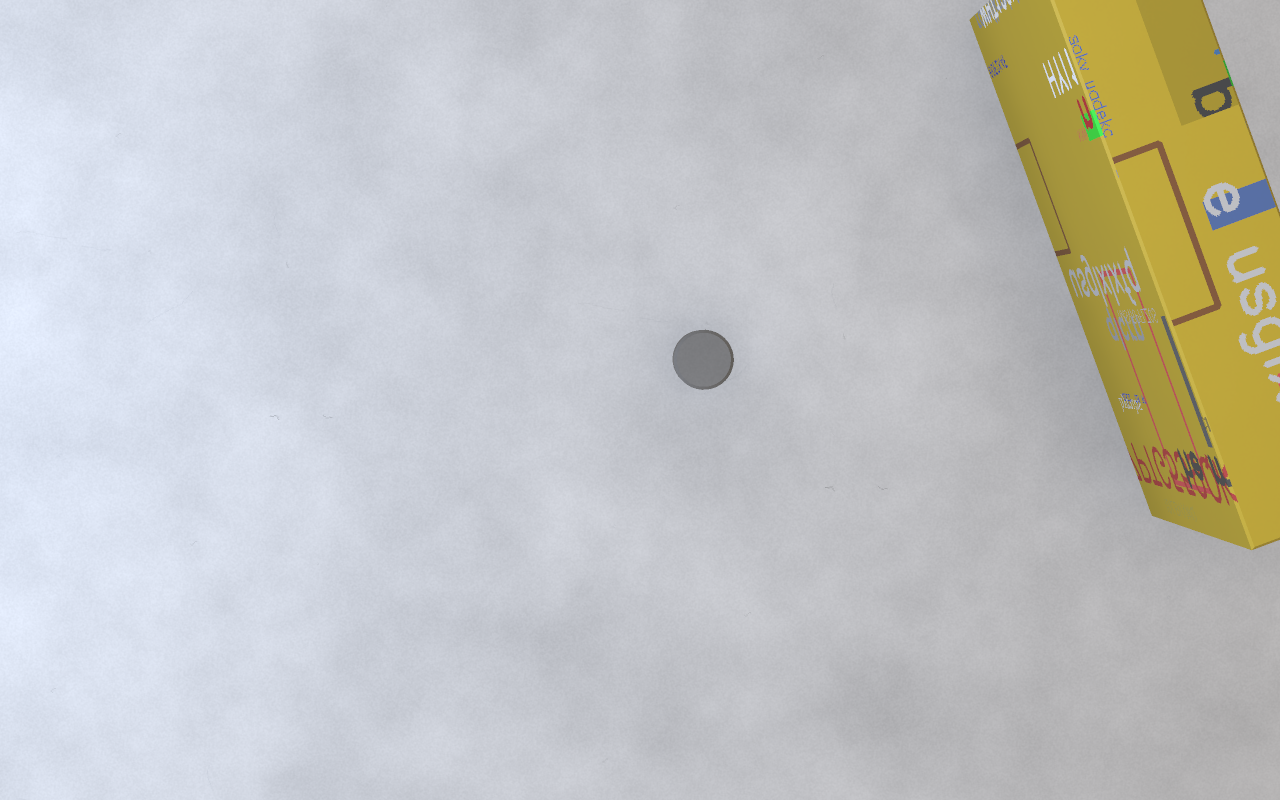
**Question:** how far away is the cylinder seen at (703, 359) from the camera in this shot
(1) 28.0 centimeters (2) 224.3 centimeters (3) 112.1 centimeters (4) 56.1 centimeters
**Answer:** 4

**Question:** What distance is there between the cylinder seen at (703, 359) and point (516, 25)?
(1) 12.9 centimeters (2) 23.6 centimeters
**Answer:** 1

**Question:** Compare point (1207, 345) with point (516, 25): which one is closer to the camera?
(1) point (1207, 345) (2) point (516, 25)
**Answer:** 1

**Question:** Depth comparison between point (1194, 444) and point (473, 479): which is farther?
(1) point (1194, 444) (2) point (473, 479)
**Answer:** 2

**Question:** Need the closer of point (230, 54) and point (1191, 326) to the camera.
(1) point (1191, 326) (2) point (230, 54)
**Answer:** 1

**Question:** Camera-to-point (578, 421) range?
(1) 58.8 centimeters (2) 33.7 centimeters
**Answer:** 1

